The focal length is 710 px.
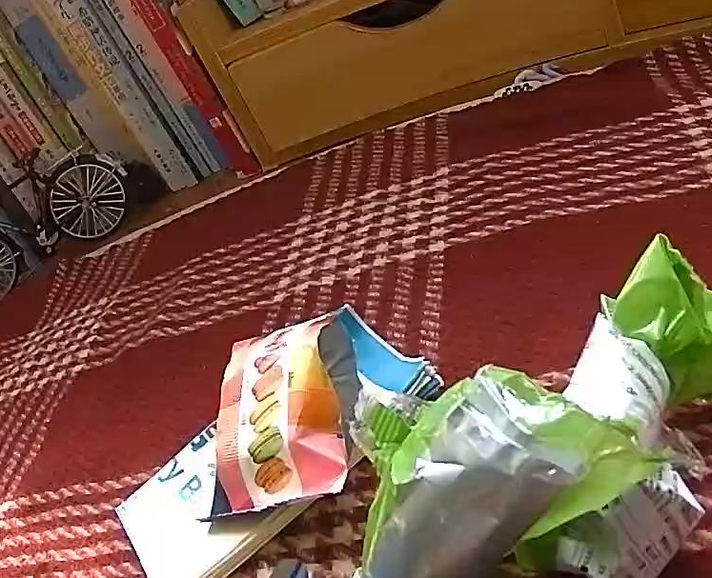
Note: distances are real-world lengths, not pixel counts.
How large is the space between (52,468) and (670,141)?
1.046 feet

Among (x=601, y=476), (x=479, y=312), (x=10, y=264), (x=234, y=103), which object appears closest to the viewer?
(x=601, y=476)

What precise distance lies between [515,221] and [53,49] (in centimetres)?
37.9

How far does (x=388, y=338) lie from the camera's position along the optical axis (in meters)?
0.269

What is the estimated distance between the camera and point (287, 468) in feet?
0.680

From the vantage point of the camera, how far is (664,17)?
15.29 inches

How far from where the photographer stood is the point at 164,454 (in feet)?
0.896

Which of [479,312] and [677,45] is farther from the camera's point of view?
[677,45]

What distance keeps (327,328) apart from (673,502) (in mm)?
127

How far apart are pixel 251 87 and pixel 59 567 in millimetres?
320

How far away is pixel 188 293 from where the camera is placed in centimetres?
37.1

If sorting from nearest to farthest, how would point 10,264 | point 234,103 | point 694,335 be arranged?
point 694,335 < point 234,103 < point 10,264

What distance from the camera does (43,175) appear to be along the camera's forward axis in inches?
20.50

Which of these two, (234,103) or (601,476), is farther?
(234,103)

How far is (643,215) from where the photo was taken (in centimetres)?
26.5

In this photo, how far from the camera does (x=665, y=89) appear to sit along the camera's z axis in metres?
0.333

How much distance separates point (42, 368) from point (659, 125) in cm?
35.5

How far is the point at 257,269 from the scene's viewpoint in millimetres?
360

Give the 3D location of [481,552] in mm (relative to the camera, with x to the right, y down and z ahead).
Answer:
(22, 45, 114)

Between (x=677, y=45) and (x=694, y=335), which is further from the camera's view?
(x=677, y=45)

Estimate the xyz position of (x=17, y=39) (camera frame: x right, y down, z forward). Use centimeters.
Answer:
(-25.5, -19.9, 47.6)

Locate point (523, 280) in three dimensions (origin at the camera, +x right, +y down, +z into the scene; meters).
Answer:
(0.063, -0.004, 0.264)

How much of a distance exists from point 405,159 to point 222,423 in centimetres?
20.9
